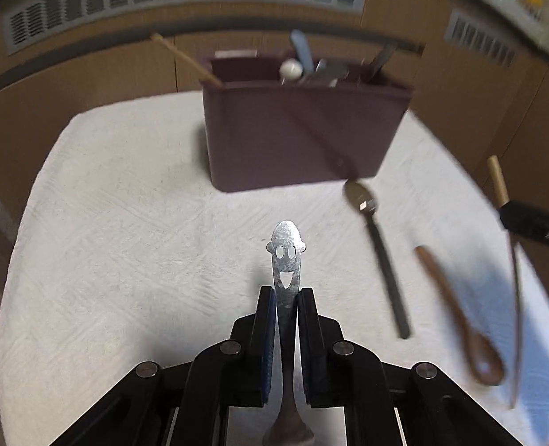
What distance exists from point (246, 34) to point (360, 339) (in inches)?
16.33

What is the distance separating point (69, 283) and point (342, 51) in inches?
19.07

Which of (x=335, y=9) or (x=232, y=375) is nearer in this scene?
(x=232, y=375)

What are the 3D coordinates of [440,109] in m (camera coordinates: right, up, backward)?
(0.381, 0.264, -0.505)

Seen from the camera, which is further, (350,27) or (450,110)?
(450,110)

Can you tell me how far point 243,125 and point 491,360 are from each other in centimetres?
28.0

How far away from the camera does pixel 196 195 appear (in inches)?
9.49

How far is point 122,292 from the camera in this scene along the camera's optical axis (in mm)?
174

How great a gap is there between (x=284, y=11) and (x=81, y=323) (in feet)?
1.463

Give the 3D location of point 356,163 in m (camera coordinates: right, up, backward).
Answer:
(0.081, 0.059, -0.257)

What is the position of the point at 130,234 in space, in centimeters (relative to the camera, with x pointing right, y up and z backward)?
(-12.0, -0.9, -20.6)

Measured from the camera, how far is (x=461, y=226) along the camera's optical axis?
24.9 cm

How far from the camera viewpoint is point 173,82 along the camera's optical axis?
0.369 m

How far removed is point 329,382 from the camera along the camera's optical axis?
6.9 cm

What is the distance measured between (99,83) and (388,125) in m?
0.420

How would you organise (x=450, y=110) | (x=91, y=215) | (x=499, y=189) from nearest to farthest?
1. (x=499, y=189)
2. (x=91, y=215)
3. (x=450, y=110)

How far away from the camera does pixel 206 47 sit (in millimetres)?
340

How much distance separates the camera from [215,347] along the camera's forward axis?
7.9 cm

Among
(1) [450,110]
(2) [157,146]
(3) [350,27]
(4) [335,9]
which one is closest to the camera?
(2) [157,146]

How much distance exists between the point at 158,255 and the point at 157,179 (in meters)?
0.089

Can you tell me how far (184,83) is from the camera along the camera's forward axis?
377mm

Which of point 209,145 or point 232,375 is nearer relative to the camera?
point 232,375

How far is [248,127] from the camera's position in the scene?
19.7cm
